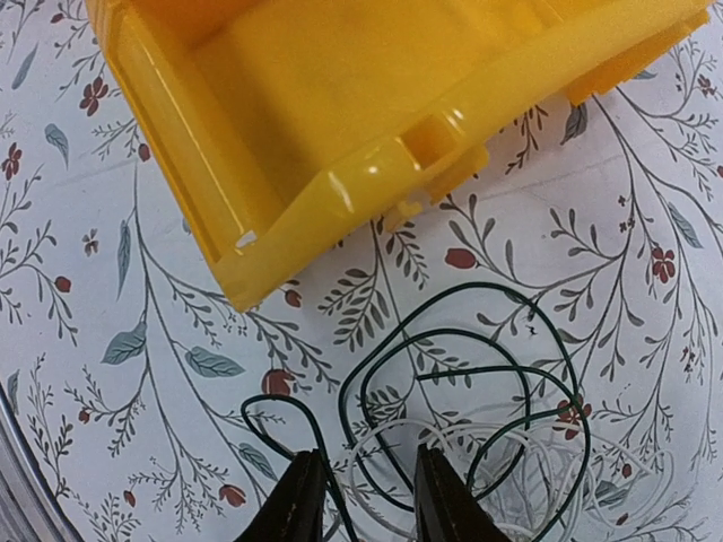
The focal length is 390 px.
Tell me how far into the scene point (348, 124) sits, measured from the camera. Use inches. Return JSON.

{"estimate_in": 5.2}

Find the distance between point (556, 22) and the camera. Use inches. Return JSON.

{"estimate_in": 5.0}

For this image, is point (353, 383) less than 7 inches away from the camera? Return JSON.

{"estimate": true}

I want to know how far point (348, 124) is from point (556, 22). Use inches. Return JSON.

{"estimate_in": 4.0}

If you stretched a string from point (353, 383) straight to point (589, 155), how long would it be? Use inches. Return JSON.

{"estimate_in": 5.0}

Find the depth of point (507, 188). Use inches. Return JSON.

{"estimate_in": 5.2}

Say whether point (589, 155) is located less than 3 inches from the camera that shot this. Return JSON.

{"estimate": false}

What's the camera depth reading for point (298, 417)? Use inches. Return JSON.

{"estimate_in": 5.3}

